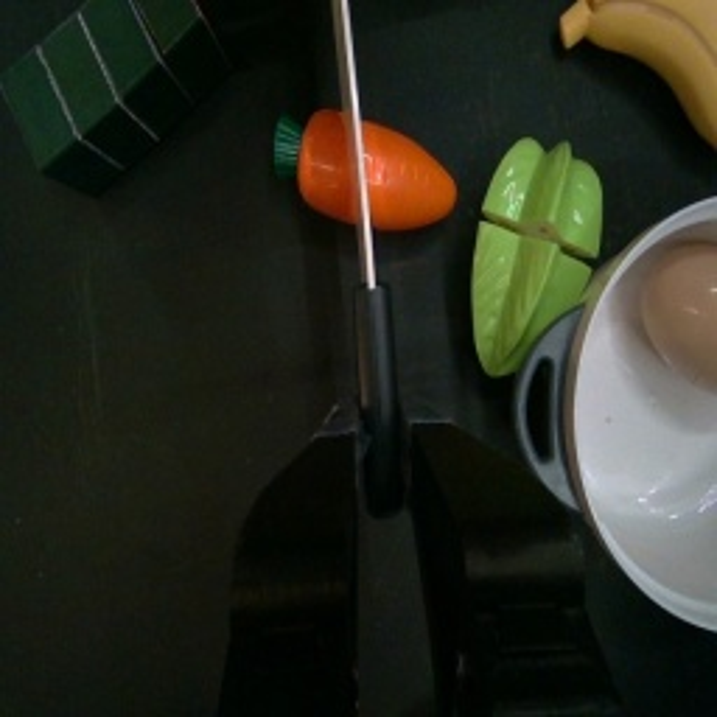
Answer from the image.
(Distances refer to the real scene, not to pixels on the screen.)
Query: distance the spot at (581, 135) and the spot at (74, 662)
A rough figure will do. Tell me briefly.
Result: I'd say 32 centimetres.
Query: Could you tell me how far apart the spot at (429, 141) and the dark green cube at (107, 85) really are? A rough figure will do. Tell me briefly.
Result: That's roughly 14 centimetres.
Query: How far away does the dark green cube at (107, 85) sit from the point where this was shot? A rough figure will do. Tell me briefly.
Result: Close to 19 centimetres.
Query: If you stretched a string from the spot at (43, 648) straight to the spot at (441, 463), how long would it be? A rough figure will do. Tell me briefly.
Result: Best guess: 24 centimetres.
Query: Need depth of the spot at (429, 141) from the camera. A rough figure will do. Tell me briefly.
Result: Around 21 centimetres.
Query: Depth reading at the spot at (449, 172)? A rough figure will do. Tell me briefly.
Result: I'd estimate 21 centimetres.
